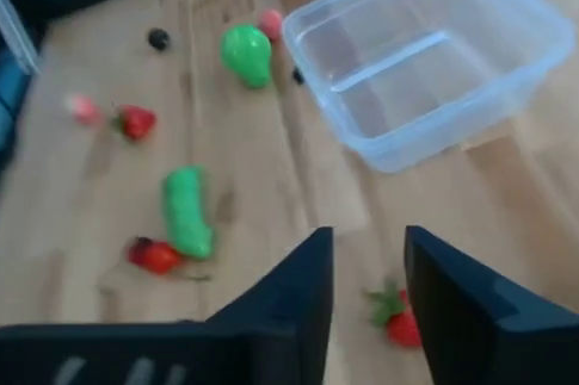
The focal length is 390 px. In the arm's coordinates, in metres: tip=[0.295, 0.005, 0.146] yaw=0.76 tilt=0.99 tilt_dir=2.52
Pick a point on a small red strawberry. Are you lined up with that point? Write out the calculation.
Small red strawberry: at (399, 321)
Where the gripper would land if lowered vertically: (426, 351)
Gap right in the image ~ -0.012 m
Gap up in the image ~ 0.016 m
Image right, in the arm's axes = (cos(yaw), sin(yaw)) = (cos(0.76), sin(0.76)) = (0.725, 0.689)
Image up, in the arm's axes = (-sin(yaw), cos(yaw)) = (-0.689, 0.725)
Move = gap right * image right + gap up * image up = -0.012 * (0.725, 0.689) + 0.016 * (-0.689, 0.725) = (-0.020, 0.003) m
Goal = tip + move = (0.295, 0.005) + (-0.020, 0.003) = (0.275, 0.008) m
Distance to move = sqrt((-0.020)**2 + 0.003**2) = 0.02022 m
Lined up (within 0.02 m)? 0.02022 >= 0.02, so no
